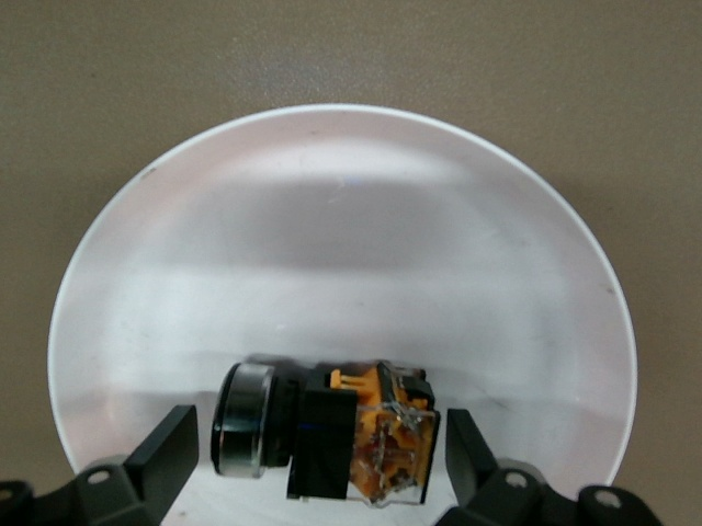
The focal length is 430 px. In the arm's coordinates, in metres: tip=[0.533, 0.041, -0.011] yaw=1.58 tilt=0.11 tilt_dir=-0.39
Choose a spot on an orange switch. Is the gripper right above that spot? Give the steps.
Orange switch: at (329, 438)
Spot straight below the gripper: (325, 419)
Error right in the image ≈ 0.004 m
Error up in the image ≈ 0.016 m, ignoring height (the point only appears below the landing spot because of the viewpoint)
Image right, in the arm's axes = (cos(yaw), sin(yaw)) = (cos(1.58), sin(1.58)) = (-0.009, 1.000)
Image up, in the arm's axes = (-sin(yaw), cos(yaw)) = (-1.000, -0.009)
Move = error right · image right + error up · image up = 0.004 · (-0.009, 1.000) + 0.016 · (-1.000, -0.009) = (-0.016, 0.004) m
Goal = tip + move = (0.533, 0.041) + (-0.016, 0.004) = (0.517, 0.045) m
Distance to move = √((-0.016)² + 0.004²) = 0.016 m
Lined up (within 0.02 m)? 0.016 < 0.02, so yes
